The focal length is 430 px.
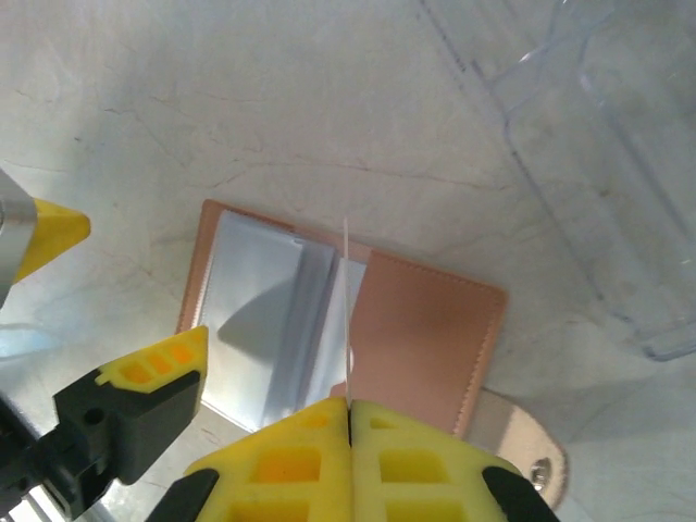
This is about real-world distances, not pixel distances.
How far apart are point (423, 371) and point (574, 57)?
0.441ft

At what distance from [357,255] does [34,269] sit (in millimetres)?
175

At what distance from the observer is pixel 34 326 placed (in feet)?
1.010

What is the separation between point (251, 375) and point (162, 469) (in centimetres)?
9.0

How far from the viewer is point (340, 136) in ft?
0.656

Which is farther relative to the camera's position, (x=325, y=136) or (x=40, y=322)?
(x=40, y=322)

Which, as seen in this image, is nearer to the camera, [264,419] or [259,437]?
[259,437]

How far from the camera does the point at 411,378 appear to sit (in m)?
0.181

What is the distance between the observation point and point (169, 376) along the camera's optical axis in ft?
0.552

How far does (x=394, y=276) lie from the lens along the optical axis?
0.186m

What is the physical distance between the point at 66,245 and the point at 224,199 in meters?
0.092

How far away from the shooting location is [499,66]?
0.169 m

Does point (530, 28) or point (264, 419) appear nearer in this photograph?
point (530, 28)

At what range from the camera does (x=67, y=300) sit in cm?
29.1

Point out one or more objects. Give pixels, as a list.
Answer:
- credit card (346, 315)

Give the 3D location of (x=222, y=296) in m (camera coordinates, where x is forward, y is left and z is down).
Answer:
(0.228, 0.064, 0.018)

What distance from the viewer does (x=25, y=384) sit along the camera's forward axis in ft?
1.021

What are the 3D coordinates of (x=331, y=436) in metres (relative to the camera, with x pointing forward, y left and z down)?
(0.074, 0.002, 0.030)
